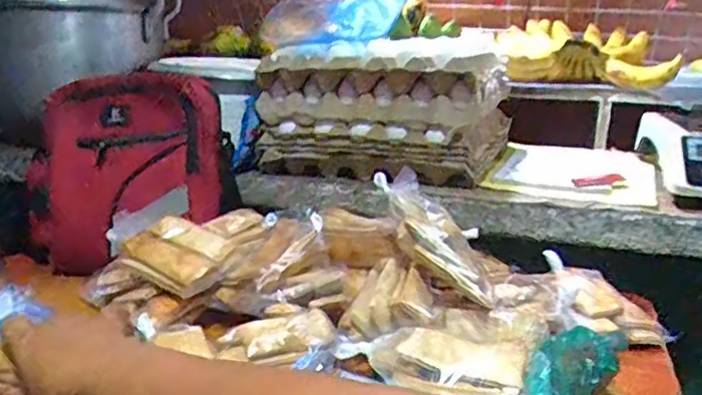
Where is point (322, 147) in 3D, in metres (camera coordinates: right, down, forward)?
(-0.036, -0.062, 0.799)

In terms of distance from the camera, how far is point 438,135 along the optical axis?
73.1cm

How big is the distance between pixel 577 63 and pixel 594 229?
0.362 m

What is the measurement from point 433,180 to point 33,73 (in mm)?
652

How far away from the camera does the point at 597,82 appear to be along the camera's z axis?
3.082ft

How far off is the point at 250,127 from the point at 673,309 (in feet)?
1.776

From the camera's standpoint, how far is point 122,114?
2.508 ft

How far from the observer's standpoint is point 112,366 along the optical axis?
0.400 m

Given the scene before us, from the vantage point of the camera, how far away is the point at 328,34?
846mm

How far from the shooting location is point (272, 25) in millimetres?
931

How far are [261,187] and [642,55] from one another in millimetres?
642

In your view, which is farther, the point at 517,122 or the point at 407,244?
the point at 517,122

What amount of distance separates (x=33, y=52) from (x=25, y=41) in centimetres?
2.4

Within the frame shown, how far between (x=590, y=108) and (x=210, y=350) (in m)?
0.682

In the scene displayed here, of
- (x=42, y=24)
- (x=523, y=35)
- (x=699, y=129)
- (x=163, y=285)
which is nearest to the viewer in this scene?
(x=163, y=285)

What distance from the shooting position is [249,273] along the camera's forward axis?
60.2 cm

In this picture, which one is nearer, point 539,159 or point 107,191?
point 107,191

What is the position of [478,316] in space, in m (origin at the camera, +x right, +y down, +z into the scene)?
(0.108, 0.101, 0.539)

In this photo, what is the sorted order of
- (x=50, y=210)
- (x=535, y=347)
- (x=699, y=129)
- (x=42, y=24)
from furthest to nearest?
(x=42, y=24), (x=50, y=210), (x=699, y=129), (x=535, y=347)

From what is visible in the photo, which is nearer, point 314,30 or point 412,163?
point 412,163

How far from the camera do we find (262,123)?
818 millimetres

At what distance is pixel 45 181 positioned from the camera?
79.1 cm

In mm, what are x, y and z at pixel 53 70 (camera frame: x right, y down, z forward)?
(-448, -191, 958)
